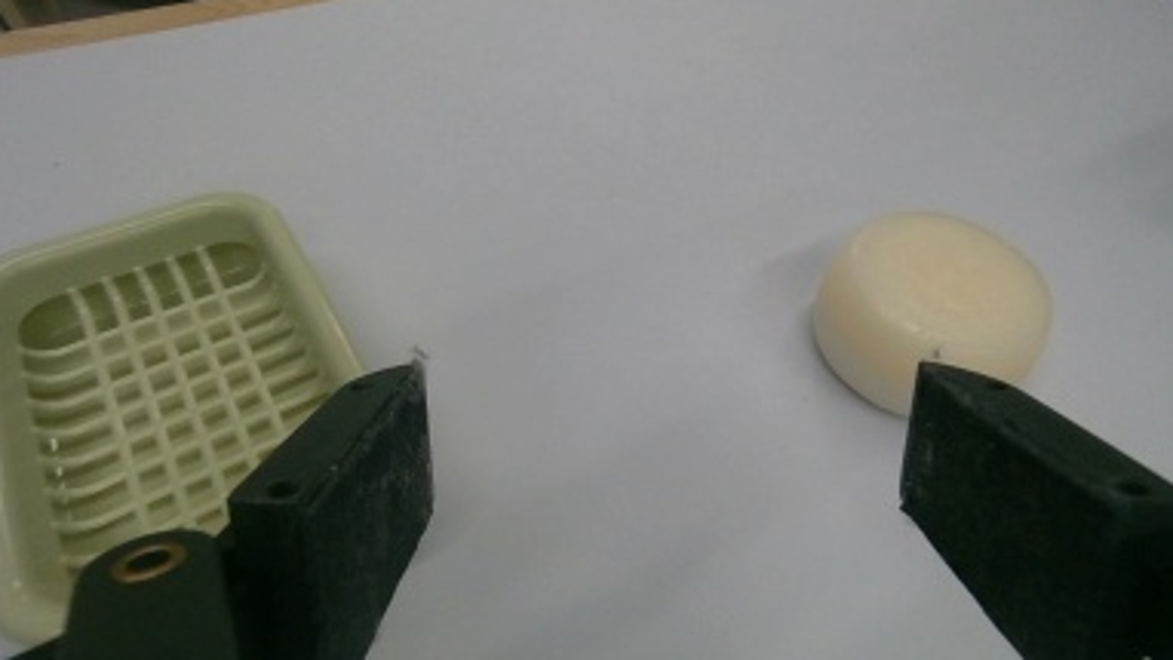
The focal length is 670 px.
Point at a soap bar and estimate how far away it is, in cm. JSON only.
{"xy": [931, 308], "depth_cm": 19.0}
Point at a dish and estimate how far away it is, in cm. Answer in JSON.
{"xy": [133, 379], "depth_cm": 18.1}
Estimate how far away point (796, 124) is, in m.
0.30
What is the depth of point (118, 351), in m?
0.19
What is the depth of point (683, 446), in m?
0.20
